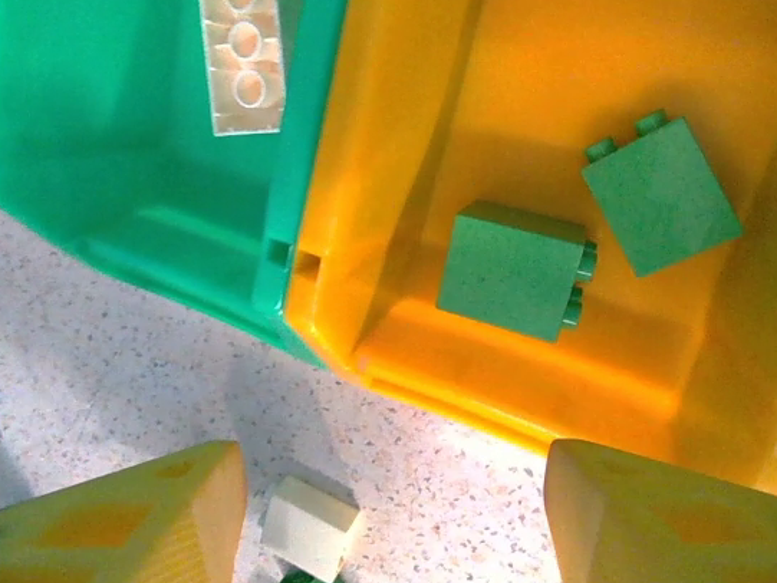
If you stood in front of the camera, facing it, which way, left or right, would you turn your head to look straight at the yellow bin at <513, 35>?
left

Is the statement 'the green lego at <665, 207> is to the left of the gripper, as the camera sees it' false or true?
false

To push the green lego at <665, 207> off the nearer of the photo's left and right edges, which side of it do I poke, left or right?
left

